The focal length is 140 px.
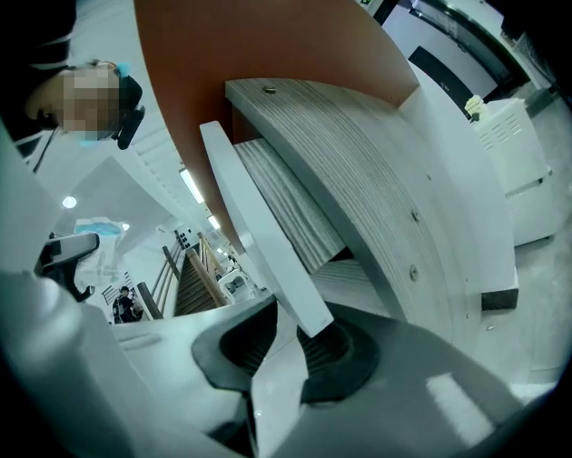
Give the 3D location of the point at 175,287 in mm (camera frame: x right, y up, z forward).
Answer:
(-3115, -1646, 3084)

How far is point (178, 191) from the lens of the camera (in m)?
2.47

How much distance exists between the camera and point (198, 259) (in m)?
2.42

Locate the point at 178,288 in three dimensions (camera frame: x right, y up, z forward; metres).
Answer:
(-3.016, -1.660, 3.087)

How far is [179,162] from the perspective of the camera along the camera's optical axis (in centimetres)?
198.6

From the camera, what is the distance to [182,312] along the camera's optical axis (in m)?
2.33

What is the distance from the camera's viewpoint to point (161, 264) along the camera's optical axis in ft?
10.04

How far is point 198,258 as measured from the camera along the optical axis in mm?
2431

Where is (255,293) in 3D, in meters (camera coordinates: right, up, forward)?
(-0.413, -0.867, 1.734)

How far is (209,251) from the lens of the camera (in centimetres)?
382.2

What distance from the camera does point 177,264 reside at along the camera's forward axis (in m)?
3.84

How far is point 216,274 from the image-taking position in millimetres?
3383
